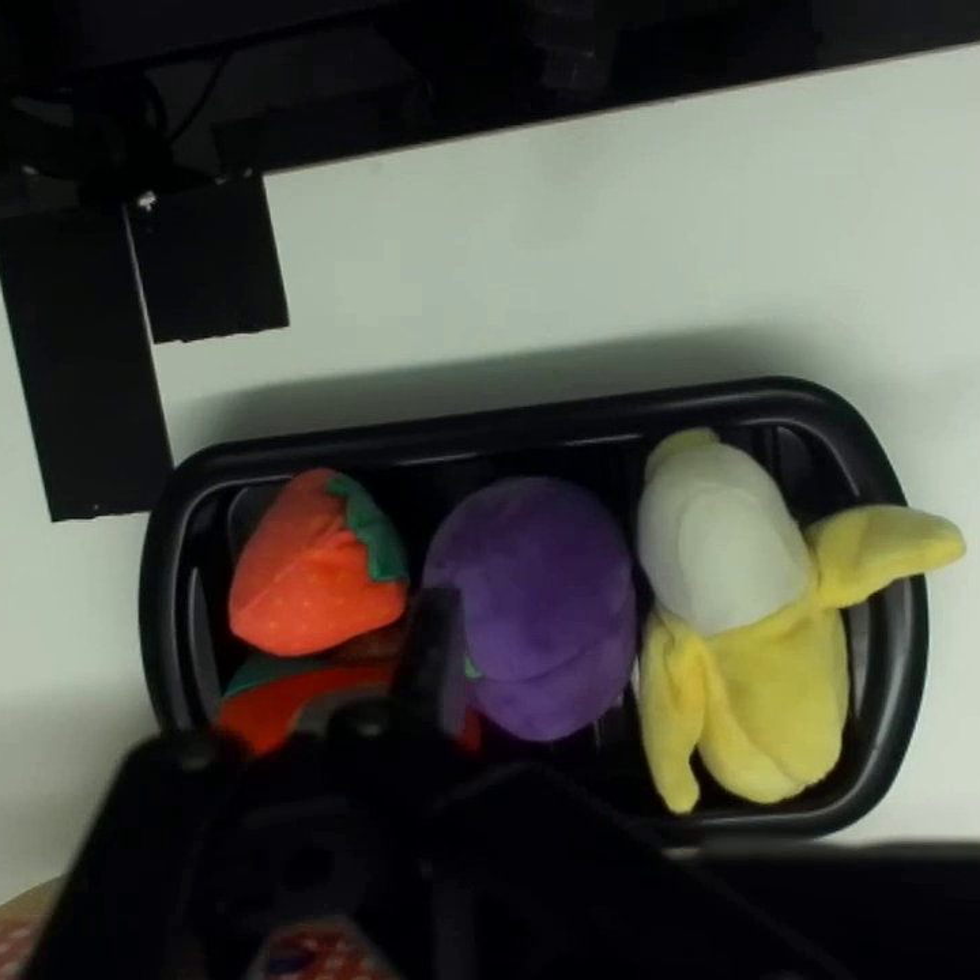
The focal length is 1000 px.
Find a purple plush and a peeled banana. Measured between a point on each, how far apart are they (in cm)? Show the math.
Purple plush: at (538, 585), depth ≈ 28.2 cm
Peeled banana: at (764, 681), depth ≈ 28.8 cm
Gap across the image ≈ 7.1 cm
Depth gap = 28.8 − 28.2 = 0.6 cm
Total distance = √(gap across the image² + depth gap²) = √(7.1² + 0.6²) = 7.1 cm
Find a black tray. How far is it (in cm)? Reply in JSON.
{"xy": [504, 423], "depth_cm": 31.5}
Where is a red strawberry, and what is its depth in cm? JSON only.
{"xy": [317, 565], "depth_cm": 29.7}
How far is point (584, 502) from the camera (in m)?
0.30
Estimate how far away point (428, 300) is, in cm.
33.9
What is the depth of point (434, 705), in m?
0.12
